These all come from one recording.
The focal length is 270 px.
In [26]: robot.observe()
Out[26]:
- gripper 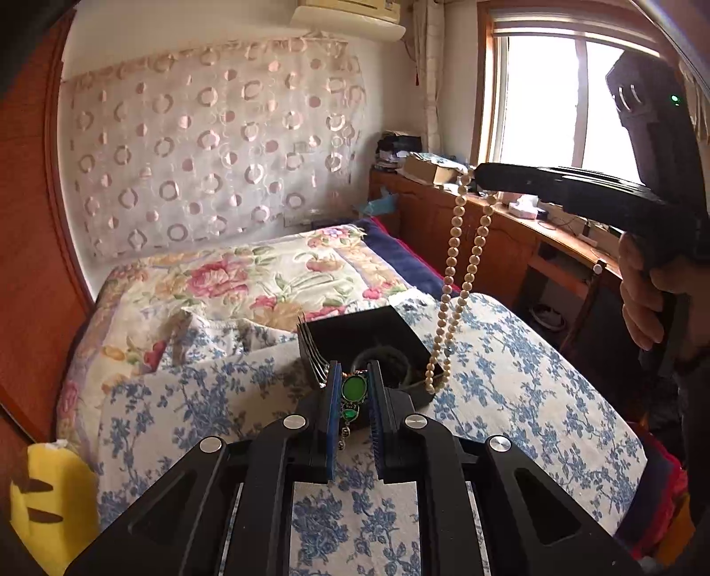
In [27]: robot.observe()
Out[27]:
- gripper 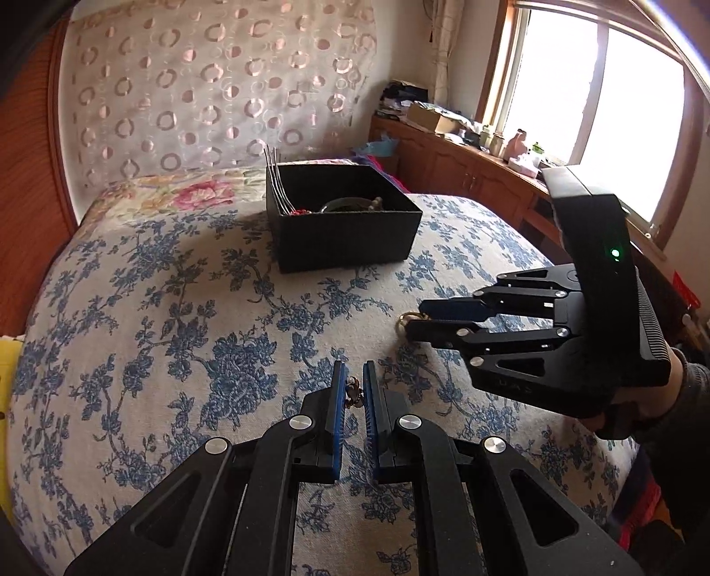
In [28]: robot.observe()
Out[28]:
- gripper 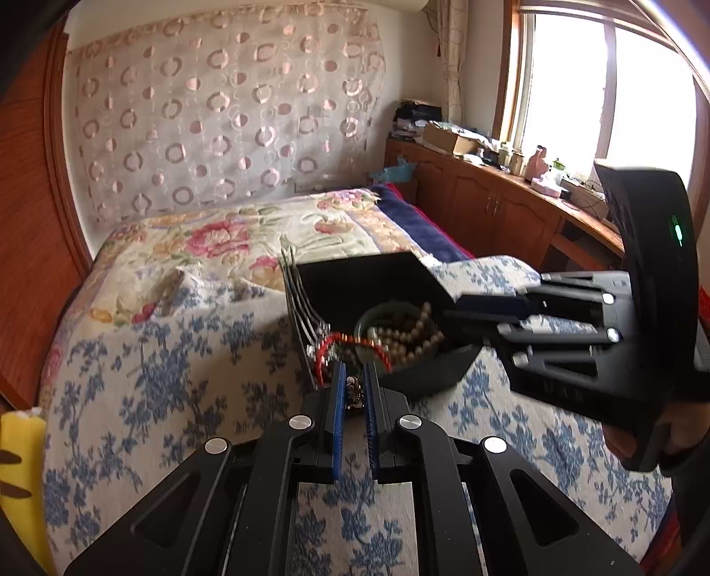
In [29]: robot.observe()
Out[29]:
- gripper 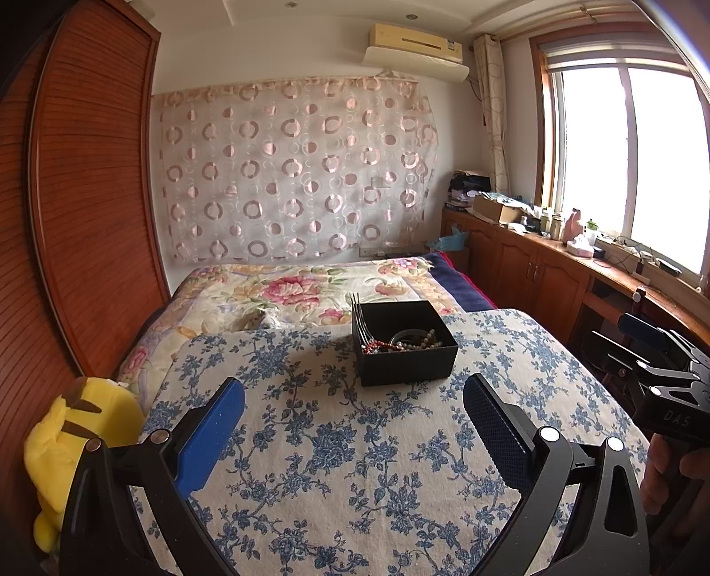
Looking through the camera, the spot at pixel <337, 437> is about 28 cm away.
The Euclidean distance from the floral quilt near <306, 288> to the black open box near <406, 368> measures 99 cm.
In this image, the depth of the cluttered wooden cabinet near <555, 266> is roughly 119 cm.
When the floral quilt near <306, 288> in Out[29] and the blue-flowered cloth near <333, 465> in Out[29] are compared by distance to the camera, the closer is the blue-flowered cloth.
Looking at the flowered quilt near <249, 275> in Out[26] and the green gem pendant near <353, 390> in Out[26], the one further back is the flowered quilt.
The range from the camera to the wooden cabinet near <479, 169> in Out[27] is 126 cm.
